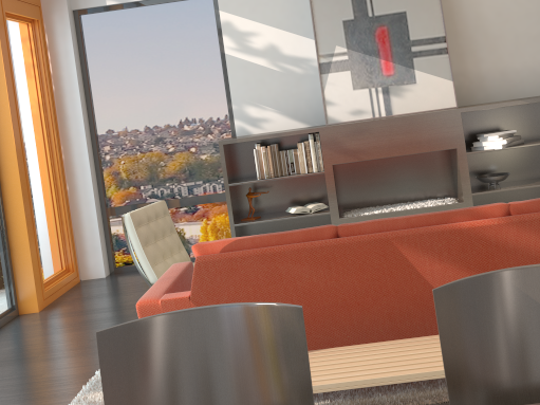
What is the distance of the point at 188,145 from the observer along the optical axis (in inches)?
357

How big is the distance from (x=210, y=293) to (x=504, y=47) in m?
5.46

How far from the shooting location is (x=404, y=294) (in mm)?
4158

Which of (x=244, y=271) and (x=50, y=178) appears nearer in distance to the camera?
(x=244, y=271)

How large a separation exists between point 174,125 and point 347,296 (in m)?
5.17

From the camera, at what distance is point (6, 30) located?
7.74 metres

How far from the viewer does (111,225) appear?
9.21 metres

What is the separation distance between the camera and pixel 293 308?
215cm

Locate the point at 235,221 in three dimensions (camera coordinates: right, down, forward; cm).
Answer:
(-31, 17, 846)

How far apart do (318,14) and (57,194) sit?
9.69 ft

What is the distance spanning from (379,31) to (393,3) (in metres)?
0.29

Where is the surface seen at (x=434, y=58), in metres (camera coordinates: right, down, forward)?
(1.51, -1.31, 8.46)

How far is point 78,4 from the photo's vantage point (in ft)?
29.2

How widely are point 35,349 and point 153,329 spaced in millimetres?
4468

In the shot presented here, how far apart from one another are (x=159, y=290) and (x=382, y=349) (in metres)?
1.11

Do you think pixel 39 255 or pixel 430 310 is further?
pixel 39 255

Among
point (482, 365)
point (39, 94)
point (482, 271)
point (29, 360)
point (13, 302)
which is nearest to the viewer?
point (482, 365)

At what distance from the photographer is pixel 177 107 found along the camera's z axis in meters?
9.03

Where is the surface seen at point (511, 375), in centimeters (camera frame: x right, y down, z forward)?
(56, 40, 219)

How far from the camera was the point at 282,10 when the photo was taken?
8.79m

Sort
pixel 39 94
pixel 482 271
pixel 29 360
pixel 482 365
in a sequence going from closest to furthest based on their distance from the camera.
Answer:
1. pixel 482 365
2. pixel 482 271
3. pixel 29 360
4. pixel 39 94

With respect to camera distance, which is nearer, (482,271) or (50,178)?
(482,271)

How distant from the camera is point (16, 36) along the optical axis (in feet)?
27.1
